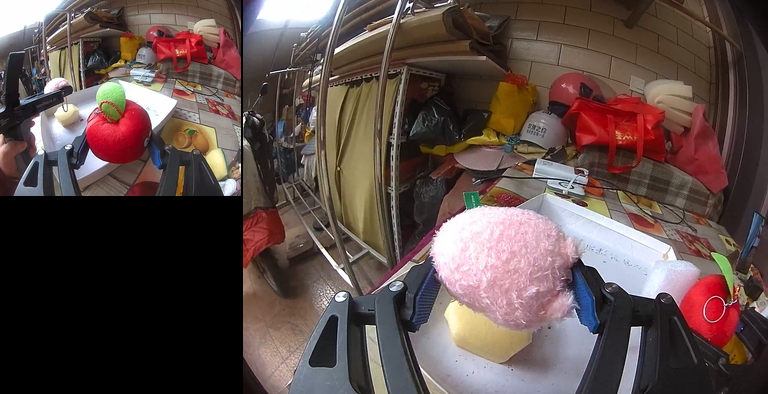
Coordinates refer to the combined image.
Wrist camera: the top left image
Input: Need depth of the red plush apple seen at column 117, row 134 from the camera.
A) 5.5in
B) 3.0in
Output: B
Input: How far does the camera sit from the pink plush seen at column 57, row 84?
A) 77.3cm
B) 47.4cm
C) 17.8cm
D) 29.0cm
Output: C
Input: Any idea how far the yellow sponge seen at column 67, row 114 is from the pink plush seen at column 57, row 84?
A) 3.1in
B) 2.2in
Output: A
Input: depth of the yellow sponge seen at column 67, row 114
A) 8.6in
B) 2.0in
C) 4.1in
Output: A
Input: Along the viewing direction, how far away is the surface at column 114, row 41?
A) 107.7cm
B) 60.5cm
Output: A
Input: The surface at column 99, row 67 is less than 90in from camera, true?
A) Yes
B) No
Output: A
